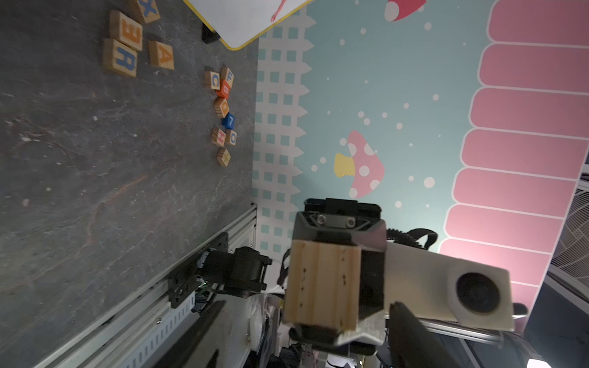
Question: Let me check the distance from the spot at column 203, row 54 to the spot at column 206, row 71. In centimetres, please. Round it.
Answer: 3 cm.

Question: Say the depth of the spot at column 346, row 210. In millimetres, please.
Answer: 183 mm.

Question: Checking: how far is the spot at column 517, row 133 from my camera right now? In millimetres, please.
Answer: 595 mm.

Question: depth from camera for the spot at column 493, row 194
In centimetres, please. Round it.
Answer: 63 cm.

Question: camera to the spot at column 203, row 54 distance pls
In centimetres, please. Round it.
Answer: 44 cm.

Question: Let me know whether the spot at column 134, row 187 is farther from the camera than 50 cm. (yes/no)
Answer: No.

